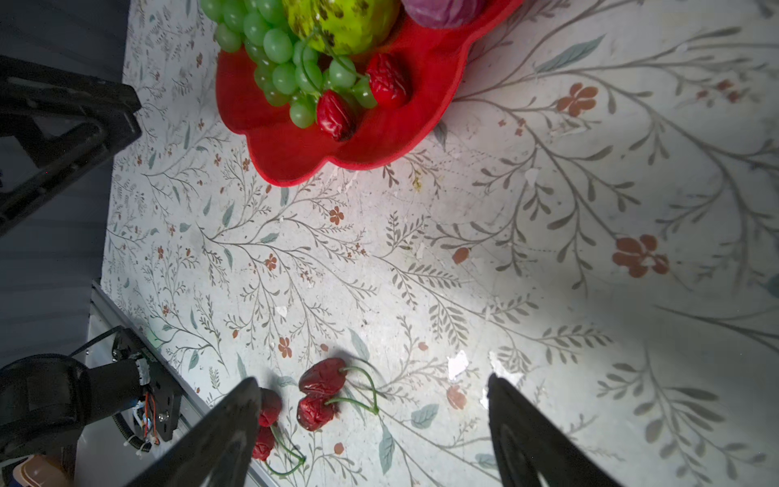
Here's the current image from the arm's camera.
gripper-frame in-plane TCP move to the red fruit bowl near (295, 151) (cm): left by 5.7, up by 5.0
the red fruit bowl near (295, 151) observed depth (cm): 20.0
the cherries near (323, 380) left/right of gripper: left
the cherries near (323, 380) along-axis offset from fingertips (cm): 6.5
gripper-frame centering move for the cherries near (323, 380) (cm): left by 3.5, down by 8.0
